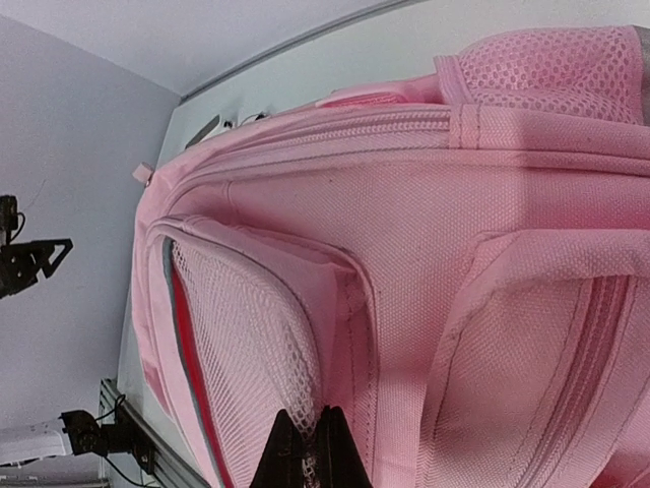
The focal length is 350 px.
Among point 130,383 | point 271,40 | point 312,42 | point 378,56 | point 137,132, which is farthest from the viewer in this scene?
point 137,132

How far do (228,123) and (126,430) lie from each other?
61.8 cm

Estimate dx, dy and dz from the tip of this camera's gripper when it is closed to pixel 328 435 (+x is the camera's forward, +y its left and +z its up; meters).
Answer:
(-0.019, 0.000, 0.006)

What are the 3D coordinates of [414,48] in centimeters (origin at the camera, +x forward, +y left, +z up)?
(35.5, -11.3, 22.9)

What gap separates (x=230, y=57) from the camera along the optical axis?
0.64 m

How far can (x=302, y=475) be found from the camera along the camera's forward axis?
0.06 m

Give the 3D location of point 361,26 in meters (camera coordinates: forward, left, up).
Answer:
(0.420, -0.060, 0.302)

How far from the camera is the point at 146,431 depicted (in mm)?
550

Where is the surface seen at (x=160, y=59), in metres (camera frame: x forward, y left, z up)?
(0.654, 0.350, 0.413)

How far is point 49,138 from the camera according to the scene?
58.1 centimetres

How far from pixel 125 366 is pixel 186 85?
68.3cm

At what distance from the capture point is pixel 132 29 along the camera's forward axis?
548mm

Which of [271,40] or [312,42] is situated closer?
[312,42]

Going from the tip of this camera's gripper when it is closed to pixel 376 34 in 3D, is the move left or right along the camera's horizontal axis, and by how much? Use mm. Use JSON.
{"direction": "right", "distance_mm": 74}

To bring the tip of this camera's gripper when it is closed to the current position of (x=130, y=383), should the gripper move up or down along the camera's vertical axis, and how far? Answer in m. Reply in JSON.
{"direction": "down", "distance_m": 0.251}

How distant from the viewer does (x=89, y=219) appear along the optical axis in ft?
2.21

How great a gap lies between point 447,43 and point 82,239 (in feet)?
2.55

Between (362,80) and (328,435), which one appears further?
(362,80)

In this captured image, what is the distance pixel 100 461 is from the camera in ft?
2.17

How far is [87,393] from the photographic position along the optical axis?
0.66 meters

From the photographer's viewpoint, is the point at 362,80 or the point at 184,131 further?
the point at 184,131

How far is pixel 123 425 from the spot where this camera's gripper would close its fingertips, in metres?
0.69

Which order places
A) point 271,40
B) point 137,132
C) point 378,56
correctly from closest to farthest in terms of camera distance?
point 378,56 < point 271,40 < point 137,132

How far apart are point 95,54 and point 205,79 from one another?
286mm

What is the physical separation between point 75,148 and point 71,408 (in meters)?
0.60

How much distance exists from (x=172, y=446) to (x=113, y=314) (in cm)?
36.7

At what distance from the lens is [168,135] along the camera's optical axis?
2.510ft
